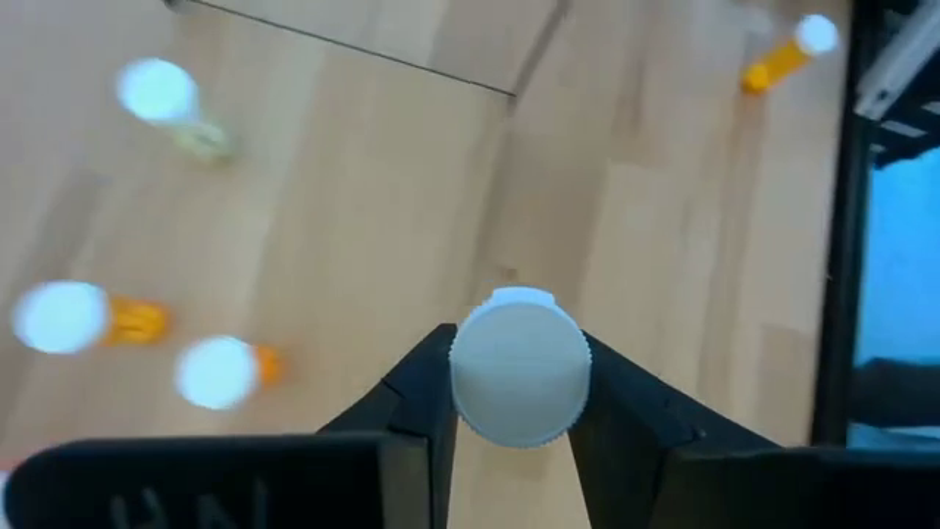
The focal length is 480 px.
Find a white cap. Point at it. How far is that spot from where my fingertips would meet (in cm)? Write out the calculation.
Where the fingertips would meet: at (518, 351), depth ≈ 11.0 cm
White cap: at (520, 351), depth ≈ 8.9 cm
Ahead = object depth − fingertip depth = 8.9 − 11.0 = -2.1 cm
Right of the fingertips ≈ -0.1 cm
Down from the fingertips ≈ -0.3 cm
Straight-line distance = √(ahead² + right² + down²) = √((-2.1)² + (-0.1)² + (-0.3)²) = 2.1 cm
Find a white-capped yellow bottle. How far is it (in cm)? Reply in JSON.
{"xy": [814, 41], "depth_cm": 31.9}
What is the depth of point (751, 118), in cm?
37.6
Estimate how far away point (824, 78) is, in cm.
39.7
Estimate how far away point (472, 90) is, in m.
0.290
